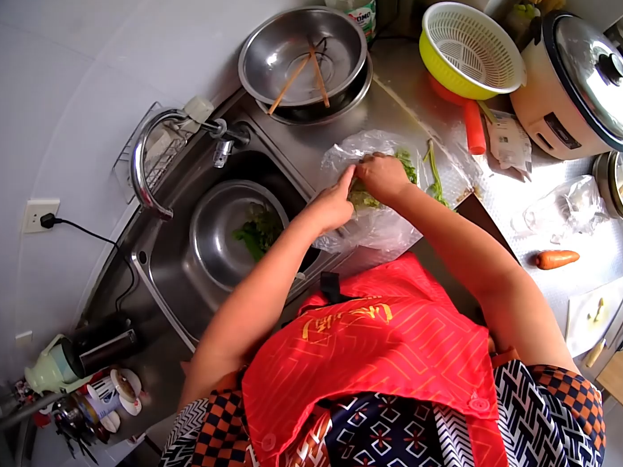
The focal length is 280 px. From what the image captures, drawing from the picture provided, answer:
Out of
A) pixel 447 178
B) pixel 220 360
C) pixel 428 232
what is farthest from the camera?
pixel 447 178

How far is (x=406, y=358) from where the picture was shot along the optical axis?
16.8 cm

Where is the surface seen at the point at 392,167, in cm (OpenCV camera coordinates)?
(13.7, -11.2, 44.3)

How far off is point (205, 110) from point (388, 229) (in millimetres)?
387

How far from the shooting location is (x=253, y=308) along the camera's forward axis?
323mm

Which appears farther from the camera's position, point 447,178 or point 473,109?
point 447,178

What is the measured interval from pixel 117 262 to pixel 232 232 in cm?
41.7

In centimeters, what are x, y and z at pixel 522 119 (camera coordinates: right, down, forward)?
(44.3, -24.7, 41.6)

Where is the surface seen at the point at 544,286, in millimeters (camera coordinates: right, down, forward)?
(566, 130, 481)

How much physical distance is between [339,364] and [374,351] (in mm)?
33

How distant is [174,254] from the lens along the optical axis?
838mm

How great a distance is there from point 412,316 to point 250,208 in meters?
0.642

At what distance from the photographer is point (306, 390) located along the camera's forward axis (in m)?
0.202

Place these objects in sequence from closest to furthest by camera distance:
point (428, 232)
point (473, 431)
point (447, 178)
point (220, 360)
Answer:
1. point (473, 431)
2. point (220, 360)
3. point (428, 232)
4. point (447, 178)

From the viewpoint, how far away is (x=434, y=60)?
1.182ft

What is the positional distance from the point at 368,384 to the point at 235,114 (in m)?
0.631

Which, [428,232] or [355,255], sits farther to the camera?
[355,255]

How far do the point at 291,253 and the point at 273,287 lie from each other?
0.052m

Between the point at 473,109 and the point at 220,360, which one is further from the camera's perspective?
the point at 473,109

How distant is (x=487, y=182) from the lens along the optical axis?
49.5 centimetres

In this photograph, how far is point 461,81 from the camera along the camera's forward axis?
346 mm

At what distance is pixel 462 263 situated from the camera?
328 millimetres

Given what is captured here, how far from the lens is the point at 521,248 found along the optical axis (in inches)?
19.30
